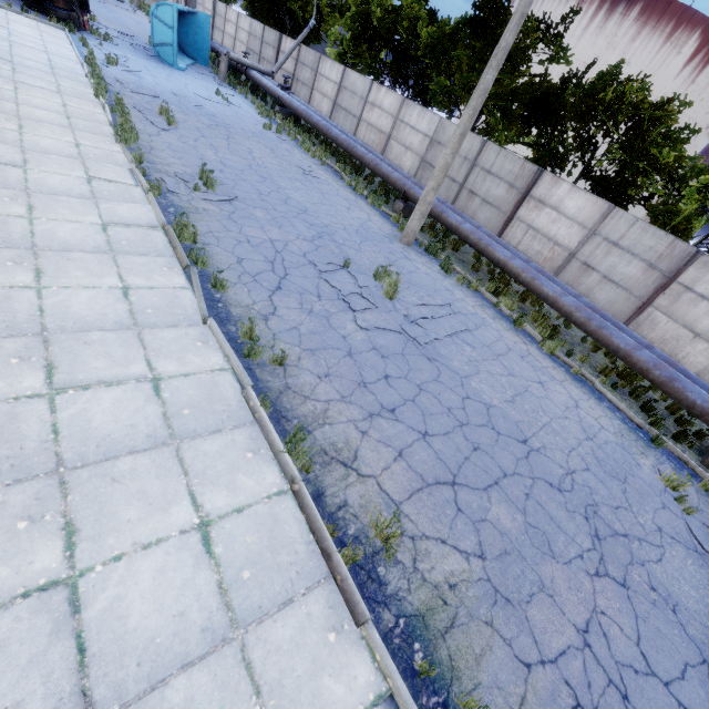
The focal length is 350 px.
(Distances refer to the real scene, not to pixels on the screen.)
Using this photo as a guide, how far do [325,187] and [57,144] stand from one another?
8325 mm

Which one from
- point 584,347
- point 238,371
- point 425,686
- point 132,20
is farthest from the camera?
point 132,20

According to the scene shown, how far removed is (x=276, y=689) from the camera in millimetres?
2822

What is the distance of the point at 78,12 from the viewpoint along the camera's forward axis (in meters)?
17.2

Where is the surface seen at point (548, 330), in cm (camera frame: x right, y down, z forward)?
(578, -71, 1055)

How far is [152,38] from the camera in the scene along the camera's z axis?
1947 centimetres

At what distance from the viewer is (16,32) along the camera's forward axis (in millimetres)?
13648

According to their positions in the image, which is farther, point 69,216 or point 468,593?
point 69,216

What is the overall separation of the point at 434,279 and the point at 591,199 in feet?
21.5

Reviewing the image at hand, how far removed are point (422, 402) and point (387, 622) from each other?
3.41 m

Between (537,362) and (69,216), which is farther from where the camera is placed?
(537,362)

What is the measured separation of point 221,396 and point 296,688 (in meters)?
3.12

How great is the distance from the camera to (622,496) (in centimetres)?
642

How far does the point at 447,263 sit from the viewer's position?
1193 centimetres

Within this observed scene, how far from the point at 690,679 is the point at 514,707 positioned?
2740mm

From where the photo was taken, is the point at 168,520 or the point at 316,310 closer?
the point at 168,520

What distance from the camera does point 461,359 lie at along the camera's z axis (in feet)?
26.0

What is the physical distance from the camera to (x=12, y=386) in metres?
3.79

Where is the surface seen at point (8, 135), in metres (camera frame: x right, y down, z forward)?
(-7.47, -4.72, 7.65)

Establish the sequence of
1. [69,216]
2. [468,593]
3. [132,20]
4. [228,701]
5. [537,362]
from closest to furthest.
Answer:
1. [228,701]
2. [468,593]
3. [69,216]
4. [537,362]
5. [132,20]

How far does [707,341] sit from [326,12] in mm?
35766

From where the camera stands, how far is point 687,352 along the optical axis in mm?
10750

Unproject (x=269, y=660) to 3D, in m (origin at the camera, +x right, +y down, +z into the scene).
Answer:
(-0.70, 2.54, 2.94)
